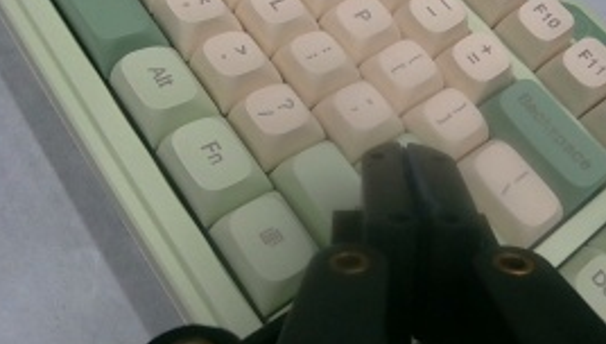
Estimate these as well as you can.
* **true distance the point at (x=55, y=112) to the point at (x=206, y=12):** 52 mm
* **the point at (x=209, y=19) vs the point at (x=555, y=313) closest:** the point at (x=555, y=313)
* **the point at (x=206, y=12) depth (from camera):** 130 mm
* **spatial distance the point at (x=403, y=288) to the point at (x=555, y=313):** 24 mm
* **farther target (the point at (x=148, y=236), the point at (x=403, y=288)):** the point at (x=148, y=236)
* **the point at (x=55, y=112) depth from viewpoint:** 144 mm
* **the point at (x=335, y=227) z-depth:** 84 mm
